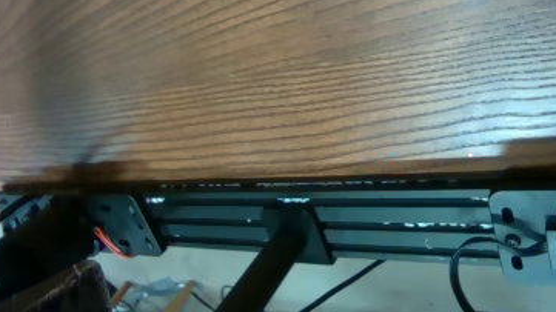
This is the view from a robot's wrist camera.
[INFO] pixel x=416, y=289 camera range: 1.637 metres.
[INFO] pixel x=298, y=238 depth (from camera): 0.374 metres.
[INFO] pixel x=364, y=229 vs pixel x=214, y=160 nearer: Pixel x=364, y=229.
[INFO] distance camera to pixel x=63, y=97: 0.484 metres.
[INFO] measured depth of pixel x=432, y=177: 0.325 metres.
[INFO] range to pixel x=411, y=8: 0.270 metres.
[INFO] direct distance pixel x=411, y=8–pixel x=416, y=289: 1.512 metres.
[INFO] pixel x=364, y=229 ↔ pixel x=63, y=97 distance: 0.306 metres.
